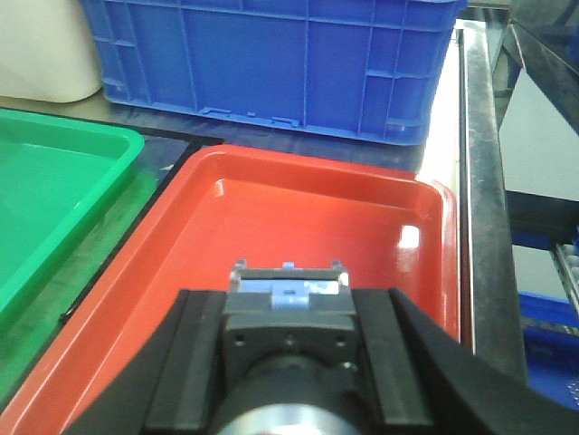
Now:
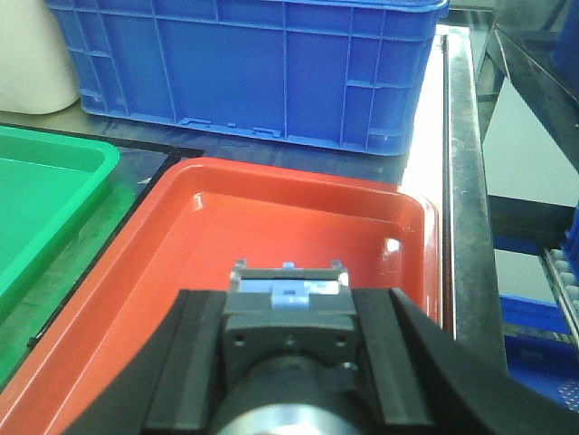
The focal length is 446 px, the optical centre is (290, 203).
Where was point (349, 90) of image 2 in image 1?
[369, 80]
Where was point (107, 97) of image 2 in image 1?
[130, 86]
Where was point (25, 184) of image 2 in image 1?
[52, 169]
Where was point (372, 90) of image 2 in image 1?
[391, 80]
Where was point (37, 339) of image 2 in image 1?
[68, 315]
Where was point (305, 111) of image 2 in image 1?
[324, 101]
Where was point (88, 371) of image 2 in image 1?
[117, 345]
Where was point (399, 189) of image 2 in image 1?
[417, 177]
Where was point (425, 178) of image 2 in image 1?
[442, 168]
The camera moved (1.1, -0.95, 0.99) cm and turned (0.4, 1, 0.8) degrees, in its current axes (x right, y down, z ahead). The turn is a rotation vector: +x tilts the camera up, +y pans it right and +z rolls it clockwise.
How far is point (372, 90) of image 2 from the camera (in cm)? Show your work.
Match in image 1: (391, 80)
Lens distortion: small
With the camera's turn undone = (391, 80) rotated by (-0.4, -1, -0.8) degrees = (381, 82)
Disparity in x = 381 - 372 = 9 px, too small to triangulate
Estimated depth: about 44.5 cm
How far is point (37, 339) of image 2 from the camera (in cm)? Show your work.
Match in image 1: (68, 315)
Lens distortion: small
With the camera's turn undone = (68, 315) rotated by (-0.4, -1, -0.8) degrees = (59, 323)
Disparity in x = 59 - 37 = 22 px
Pixels from centre = 59 - 290 = -231 px
Depth = (focal length * move right - pixels from centre * move ahead) / disparity = (446 * 1.1 - (-231) * 0.99) / 22 = (490.6 - (-228.69)) / 22 = 719.29 / 22 = 32.7 cm
